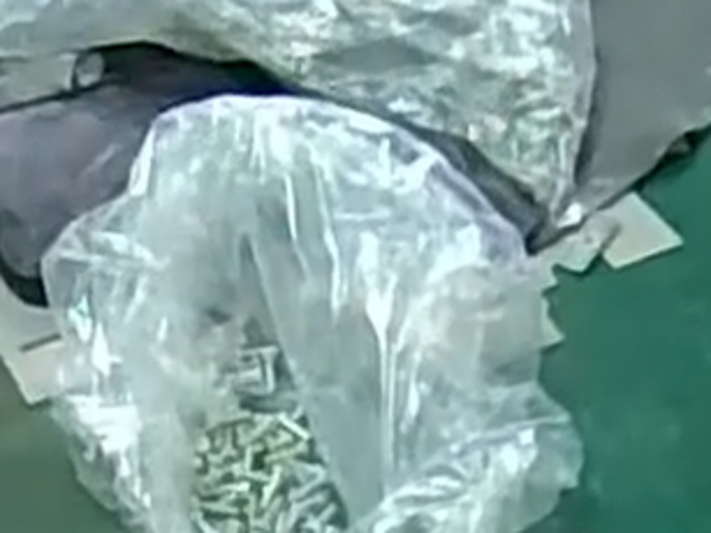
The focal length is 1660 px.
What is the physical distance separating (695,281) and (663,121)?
0.063 m

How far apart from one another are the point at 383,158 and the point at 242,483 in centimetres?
8.5

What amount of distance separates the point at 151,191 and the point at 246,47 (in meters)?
0.090

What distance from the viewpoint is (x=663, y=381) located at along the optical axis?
16.87 inches

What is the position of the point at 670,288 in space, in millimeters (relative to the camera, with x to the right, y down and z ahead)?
(84, 6, 454)

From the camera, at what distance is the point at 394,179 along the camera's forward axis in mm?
403

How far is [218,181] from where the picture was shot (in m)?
0.408

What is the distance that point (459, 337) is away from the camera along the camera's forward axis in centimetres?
38.5

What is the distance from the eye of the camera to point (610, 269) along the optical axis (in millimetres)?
463

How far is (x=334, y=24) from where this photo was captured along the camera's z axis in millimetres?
480

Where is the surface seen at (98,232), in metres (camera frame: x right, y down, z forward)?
(-0.064, -0.008, 0.410)

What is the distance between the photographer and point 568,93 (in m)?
0.499

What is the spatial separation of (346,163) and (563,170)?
0.102 meters

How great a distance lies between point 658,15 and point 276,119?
0.176m

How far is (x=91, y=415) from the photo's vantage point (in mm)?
381

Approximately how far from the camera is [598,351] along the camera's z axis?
443 mm

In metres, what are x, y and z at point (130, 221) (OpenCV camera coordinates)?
(-0.057, -0.011, 0.416)
